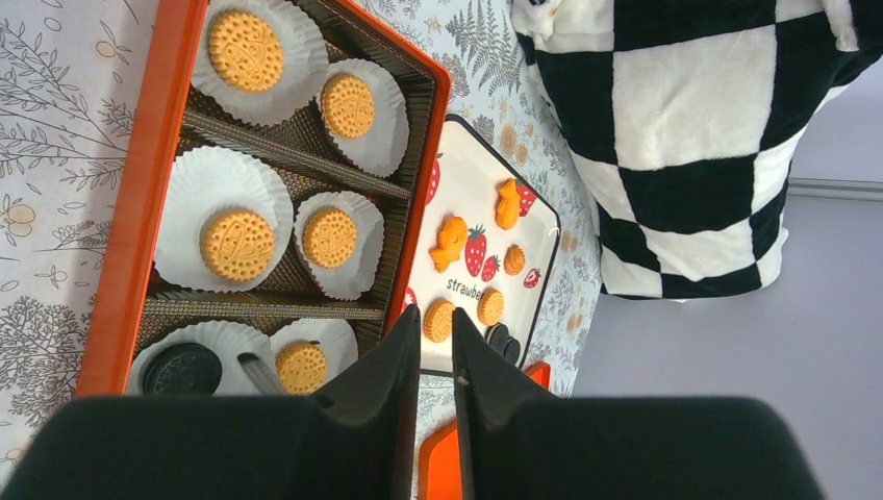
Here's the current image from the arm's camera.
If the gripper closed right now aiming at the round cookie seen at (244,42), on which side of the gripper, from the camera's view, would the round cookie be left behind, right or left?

left

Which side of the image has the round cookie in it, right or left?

left

